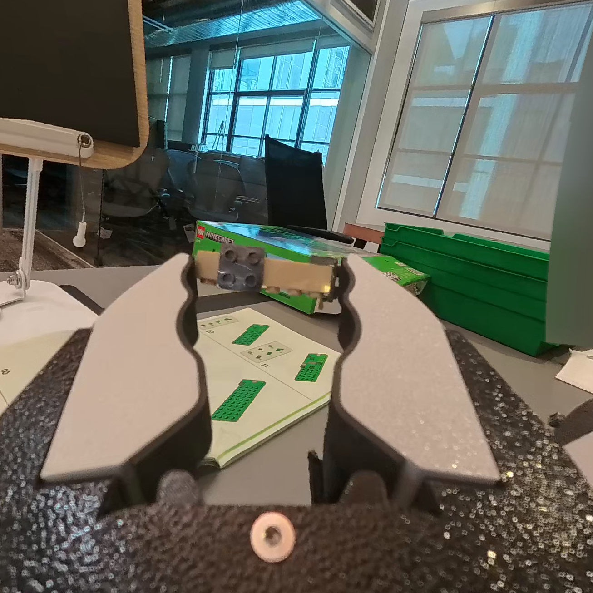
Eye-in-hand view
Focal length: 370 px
If I'm looking through this camera, how far away is the spot at (x=418, y=560) (centimeters)? Round it.
about 5 centimeters
The spot at (x=101, y=434) is how far from the spot at (x=331, y=278) (centimeters)? Round it.
about 8 centimeters
Find the depth of the spot at (x=384, y=170). In centimeters, please. Round it.
about 448 centimeters
Is the spot at (x=101, y=434) less than 10 centimeters away from where the picture was taken?
yes
